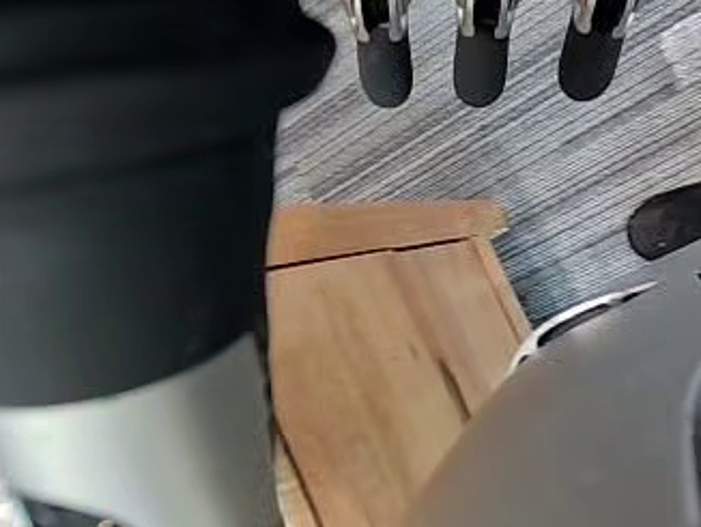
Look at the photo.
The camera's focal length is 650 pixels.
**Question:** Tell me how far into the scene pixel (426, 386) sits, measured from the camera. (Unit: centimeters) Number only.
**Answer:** 41.2

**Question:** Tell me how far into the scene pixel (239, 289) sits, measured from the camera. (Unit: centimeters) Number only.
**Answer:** 7.2

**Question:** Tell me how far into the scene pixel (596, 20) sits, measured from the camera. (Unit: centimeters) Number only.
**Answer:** 14.8

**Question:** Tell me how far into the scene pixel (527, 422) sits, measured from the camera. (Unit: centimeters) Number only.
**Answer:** 13.2

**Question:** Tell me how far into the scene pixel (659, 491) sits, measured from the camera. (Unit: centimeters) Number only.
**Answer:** 9.3

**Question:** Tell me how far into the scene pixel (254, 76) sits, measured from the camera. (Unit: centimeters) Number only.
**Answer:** 5.9

